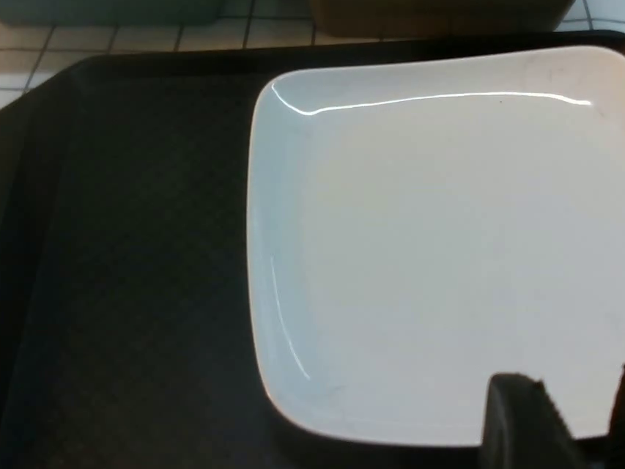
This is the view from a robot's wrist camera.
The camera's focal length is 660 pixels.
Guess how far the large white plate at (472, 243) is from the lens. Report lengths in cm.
Looks like 37.2 centimeters.
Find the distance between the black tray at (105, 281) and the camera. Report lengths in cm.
Roughly 37.2 centimeters.
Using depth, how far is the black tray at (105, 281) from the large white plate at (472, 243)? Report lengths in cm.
Estimated: 20.5 centimeters.
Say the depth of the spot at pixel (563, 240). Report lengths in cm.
Maybe 37.0 centimeters.
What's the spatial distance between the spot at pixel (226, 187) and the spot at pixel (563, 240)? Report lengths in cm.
About 19.9 centimeters apart.
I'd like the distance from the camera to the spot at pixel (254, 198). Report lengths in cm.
Around 38.7 centimeters.
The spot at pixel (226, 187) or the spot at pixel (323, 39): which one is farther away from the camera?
The spot at pixel (323, 39) is farther.
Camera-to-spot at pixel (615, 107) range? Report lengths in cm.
Roughly 41.4 centimeters.
